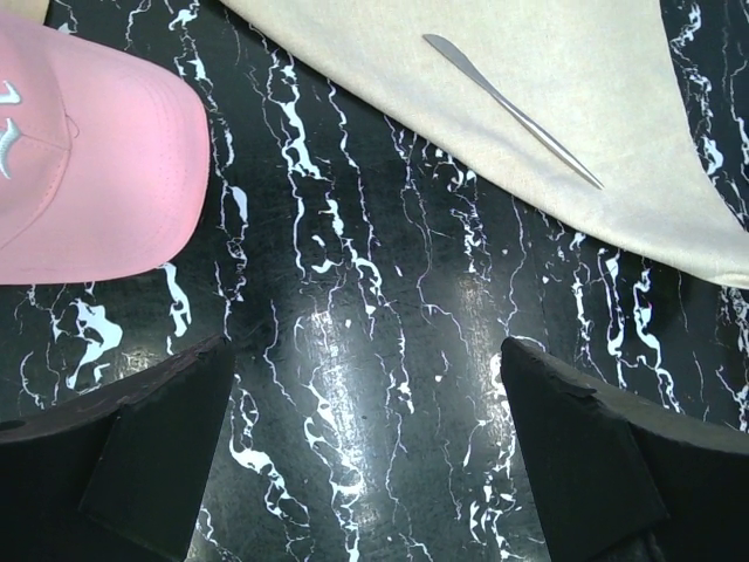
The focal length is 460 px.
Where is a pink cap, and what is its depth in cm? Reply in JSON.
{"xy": [82, 164], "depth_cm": 25.9}
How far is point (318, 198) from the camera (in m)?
0.35
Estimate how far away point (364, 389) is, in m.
0.36
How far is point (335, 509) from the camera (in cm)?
35.1
